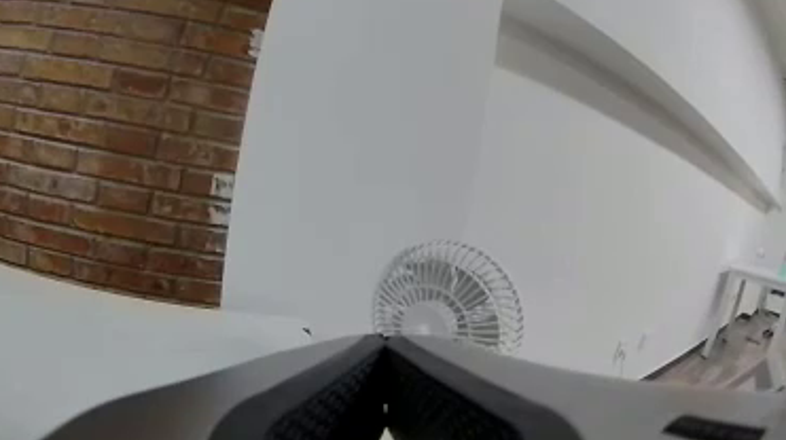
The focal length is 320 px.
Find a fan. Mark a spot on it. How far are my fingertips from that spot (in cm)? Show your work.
Where the fingertips would meet: at (393, 324), depth ≈ 11.0 cm
Fan: at (450, 295), depth ≈ 26.0 cm
Forward = object depth − fingertip depth = 26.0 − 11.0 = 15.0 cm
Right of the fingertips ≈ 5.9 cm
Down from the fingertips ≈ 4.7 cm
Total distance = √(forward² + right² + down²) = √(15.0² + 5.9² + 4.7²) = 16.8 cm
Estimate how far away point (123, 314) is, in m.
0.34
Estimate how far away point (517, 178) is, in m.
0.82
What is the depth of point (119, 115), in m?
0.54
